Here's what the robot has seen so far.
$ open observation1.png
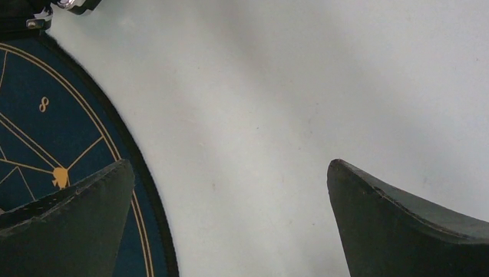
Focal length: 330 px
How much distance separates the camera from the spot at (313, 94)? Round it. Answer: 0.26 m
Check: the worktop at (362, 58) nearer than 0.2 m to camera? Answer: no
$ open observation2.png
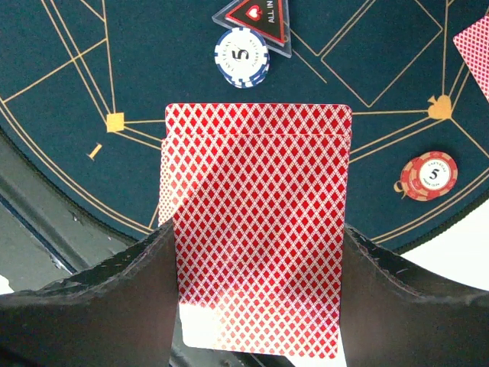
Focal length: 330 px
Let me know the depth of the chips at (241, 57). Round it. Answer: 0.25 m
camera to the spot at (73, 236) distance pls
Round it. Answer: 0.32 m
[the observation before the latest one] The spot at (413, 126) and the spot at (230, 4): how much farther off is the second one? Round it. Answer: 0.04 m
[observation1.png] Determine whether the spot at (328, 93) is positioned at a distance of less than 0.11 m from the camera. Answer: no
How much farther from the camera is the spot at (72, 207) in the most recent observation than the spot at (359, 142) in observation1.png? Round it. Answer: 0.06 m
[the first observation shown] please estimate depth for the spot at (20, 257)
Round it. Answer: 0.07 m
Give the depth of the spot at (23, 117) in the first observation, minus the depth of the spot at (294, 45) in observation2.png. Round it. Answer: 0.07 m
